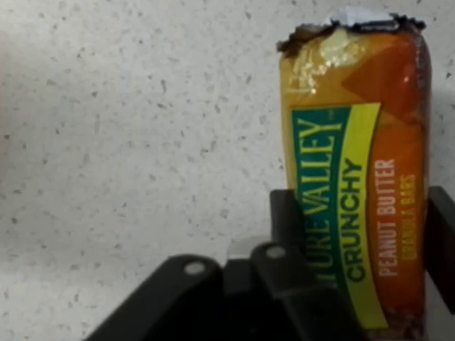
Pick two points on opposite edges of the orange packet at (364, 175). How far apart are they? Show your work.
Physical span ≈ 3.8 cm
Opposite edges: (286, 175), (427, 175)
Span in the image = 427 − 286 = 141 px
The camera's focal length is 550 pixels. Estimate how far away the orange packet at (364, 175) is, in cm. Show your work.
Distance = focal length × physical span / span in the image = 550 × 3.8 / 141 = 14.8 cm
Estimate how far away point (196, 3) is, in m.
0.218
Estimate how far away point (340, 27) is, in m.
0.142
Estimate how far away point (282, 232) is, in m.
0.140
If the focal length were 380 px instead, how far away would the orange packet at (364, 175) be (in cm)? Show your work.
Distance = focal length × physical span / span in the image = 380 × 3.8 / 141 = 10.2 cm
